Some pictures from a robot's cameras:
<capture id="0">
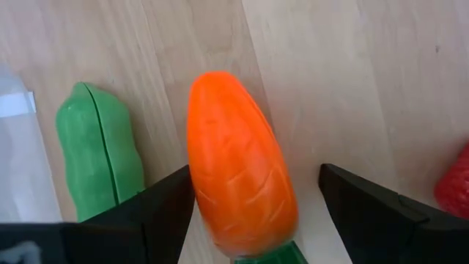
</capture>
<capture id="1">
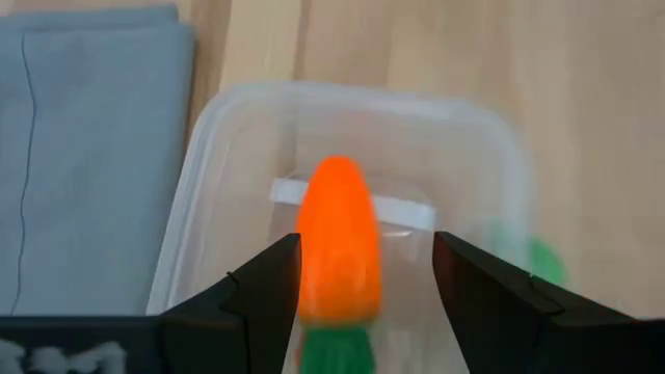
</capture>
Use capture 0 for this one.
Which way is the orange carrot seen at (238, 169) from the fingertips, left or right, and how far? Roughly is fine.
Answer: 1 cm left or so.
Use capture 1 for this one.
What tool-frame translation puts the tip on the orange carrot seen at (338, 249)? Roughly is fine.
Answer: 1 cm left, 1 cm down and 1 cm forward.
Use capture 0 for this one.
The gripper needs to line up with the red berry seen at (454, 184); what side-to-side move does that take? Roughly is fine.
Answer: Probably 7 cm right.
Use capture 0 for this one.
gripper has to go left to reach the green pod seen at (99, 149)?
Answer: yes
